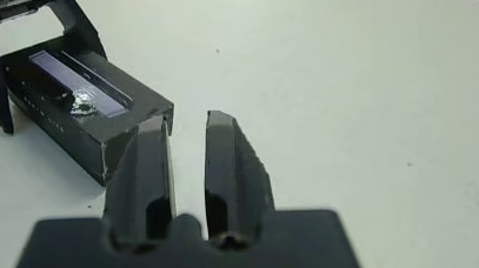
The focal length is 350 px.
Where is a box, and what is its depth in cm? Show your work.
Pixel: (82, 100)
Endpoints: (48, 133), (112, 66)
Size in pixels = √((112 - 48)² + (133 - 66)²) = 93 px
Physical size ≈ 5.9 cm
Distance from the camera = focal length × physical size / size in pixels = 350 × 5.9 / 93 = 22.2 cm
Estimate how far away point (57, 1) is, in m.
0.241
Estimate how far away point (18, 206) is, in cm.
19.0
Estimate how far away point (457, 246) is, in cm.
19.9
